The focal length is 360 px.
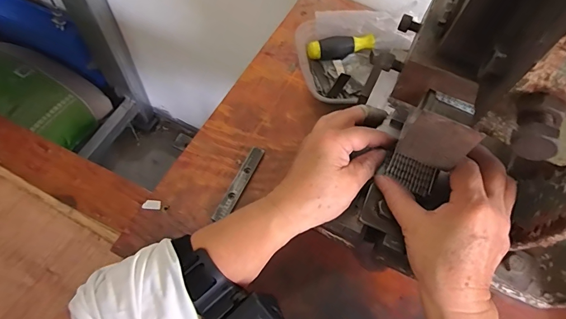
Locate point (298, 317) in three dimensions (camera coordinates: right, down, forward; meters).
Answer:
(0.016, 0.157, 0.360)

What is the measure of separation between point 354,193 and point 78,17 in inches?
35.32

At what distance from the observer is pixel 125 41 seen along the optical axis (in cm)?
100.2

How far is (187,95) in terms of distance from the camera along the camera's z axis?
4.141 ft

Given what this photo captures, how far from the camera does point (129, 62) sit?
1076mm

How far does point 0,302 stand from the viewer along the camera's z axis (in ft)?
1.621

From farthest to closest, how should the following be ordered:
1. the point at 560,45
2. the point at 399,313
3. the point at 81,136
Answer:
the point at 81,136 > the point at 399,313 > the point at 560,45

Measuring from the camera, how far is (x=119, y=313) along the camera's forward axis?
0.253 m

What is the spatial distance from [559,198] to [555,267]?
148 mm

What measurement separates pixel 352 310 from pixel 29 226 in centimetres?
49.3

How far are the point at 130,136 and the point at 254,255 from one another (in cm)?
110.5

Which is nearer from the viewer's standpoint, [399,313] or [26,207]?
[399,313]

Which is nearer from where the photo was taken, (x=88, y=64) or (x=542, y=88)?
(x=542, y=88)

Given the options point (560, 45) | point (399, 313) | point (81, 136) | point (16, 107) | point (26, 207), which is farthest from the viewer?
point (81, 136)

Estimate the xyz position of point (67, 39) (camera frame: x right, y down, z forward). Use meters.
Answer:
(-0.587, -0.328, 0.989)

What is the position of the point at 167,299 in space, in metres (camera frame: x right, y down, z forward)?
(-0.082, 0.100, 0.258)

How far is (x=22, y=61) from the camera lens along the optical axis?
1030mm

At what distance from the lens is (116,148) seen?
1.242m

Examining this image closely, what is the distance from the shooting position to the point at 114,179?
26.61 inches

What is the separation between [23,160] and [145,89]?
0.566 meters

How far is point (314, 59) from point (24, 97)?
88.3 centimetres

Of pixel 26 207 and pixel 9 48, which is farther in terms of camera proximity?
pixel 9 48

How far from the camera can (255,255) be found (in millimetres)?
281
